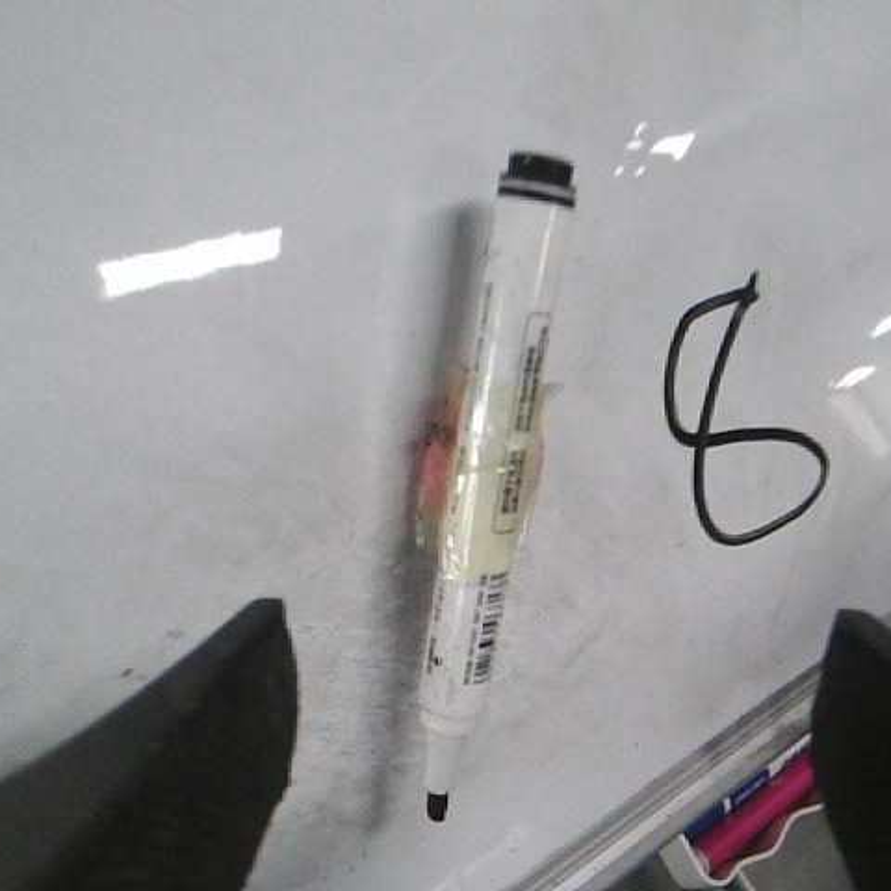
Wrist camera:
Input: what's the forward distance to the marker at column 496, row 407 from the fingertips along the gripper's axis
Output: It's 72 mm.
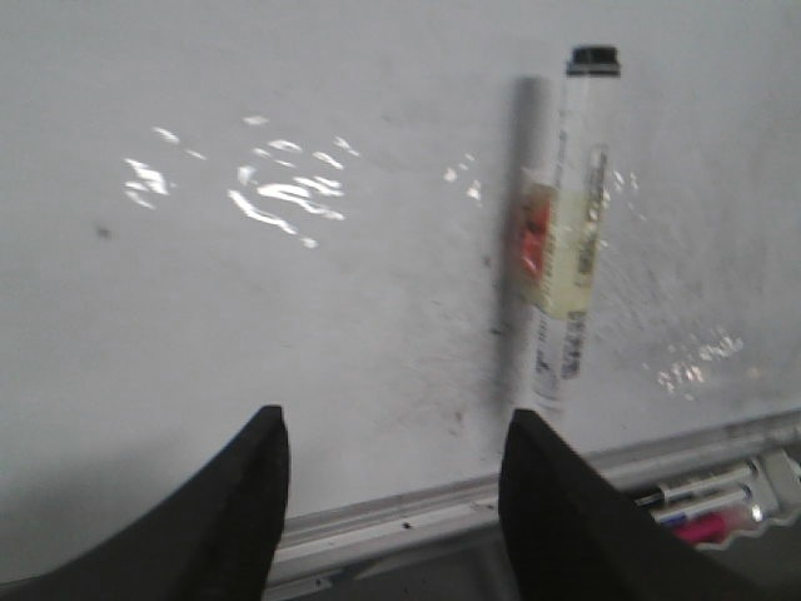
Input: what's the forward distance to the marker at column 577, row 207 from the fingertips along the gripper's axis
Output: It's 89 mm.
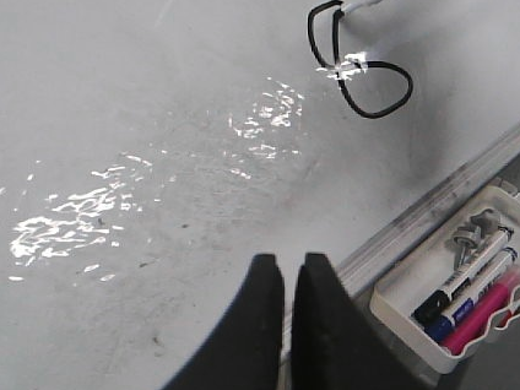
Input: what's the forward distance to the marker at column 456, row 312 from the fingertips along the gripper's axis
Output: It's 322 mm.
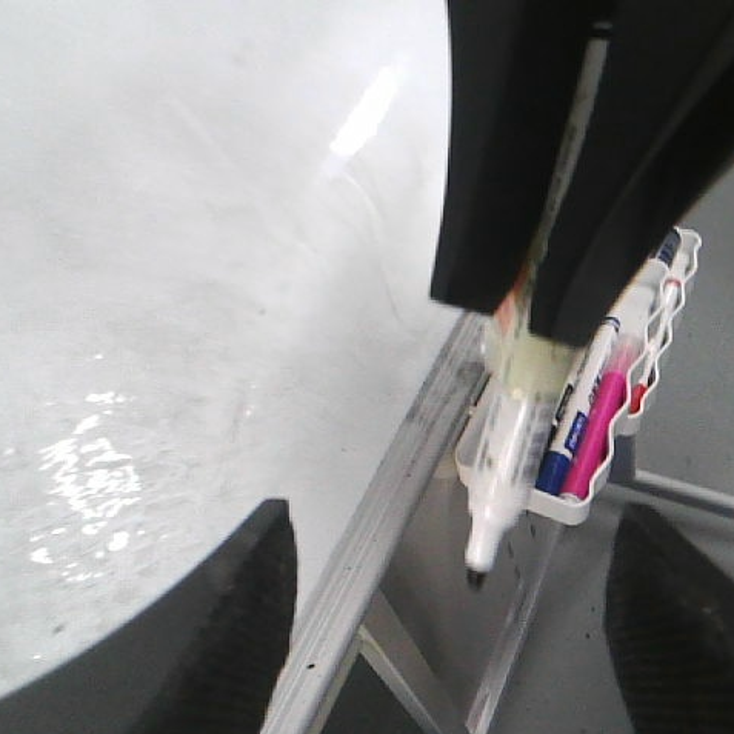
Input: what's the forward distance to the marker at column 611, row 396 from the fingertips along the gripper's axis
Output: It's 340 mm.
